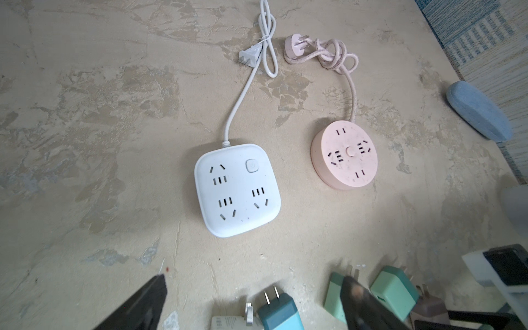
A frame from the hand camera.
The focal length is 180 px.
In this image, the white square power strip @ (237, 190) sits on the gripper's left.
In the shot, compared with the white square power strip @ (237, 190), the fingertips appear lower.
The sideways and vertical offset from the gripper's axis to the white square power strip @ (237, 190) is 1.7 cm left and 4.4 cm down.
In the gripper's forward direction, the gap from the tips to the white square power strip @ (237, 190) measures 12.3 cm.
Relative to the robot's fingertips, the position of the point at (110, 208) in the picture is higher.
